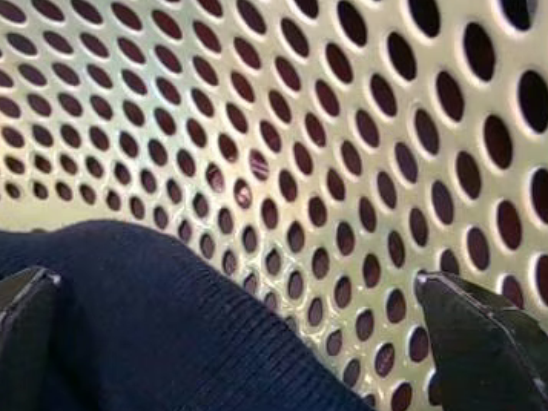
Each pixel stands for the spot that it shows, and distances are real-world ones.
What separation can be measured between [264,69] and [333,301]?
63 millimetres

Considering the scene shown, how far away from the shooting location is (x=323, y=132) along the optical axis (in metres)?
0.16

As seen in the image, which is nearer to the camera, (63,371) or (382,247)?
(63,371)

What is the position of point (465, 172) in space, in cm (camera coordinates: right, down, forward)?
(3.3, -0.6, 11.2)

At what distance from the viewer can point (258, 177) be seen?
0.612 ft

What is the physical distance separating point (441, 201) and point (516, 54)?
0.103ft

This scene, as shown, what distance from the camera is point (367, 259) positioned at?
0.15 m

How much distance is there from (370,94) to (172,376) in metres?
0.07

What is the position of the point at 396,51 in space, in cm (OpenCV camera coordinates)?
(2.3, -2.9, 12.1)

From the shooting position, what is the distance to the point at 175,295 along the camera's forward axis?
0.348ft

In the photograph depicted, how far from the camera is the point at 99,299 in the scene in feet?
0.35

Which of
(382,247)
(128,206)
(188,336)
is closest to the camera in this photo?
(188,336)

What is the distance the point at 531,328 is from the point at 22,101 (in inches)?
6.46

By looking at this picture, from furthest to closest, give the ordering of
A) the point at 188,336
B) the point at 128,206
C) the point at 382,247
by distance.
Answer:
the point at 128,206
the point at 382,247
the point at 188,336

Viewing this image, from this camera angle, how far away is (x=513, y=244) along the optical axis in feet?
0.34

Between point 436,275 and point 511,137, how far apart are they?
0.03 m

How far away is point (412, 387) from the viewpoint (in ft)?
0.44

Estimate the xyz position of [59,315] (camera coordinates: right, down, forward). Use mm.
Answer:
(-38, 20, 108)

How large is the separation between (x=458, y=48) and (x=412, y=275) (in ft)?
0.15

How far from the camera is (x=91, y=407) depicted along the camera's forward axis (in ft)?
0.33

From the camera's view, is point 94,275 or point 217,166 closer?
point 94,275

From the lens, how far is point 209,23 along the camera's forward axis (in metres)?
0.16

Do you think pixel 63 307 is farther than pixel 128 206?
No
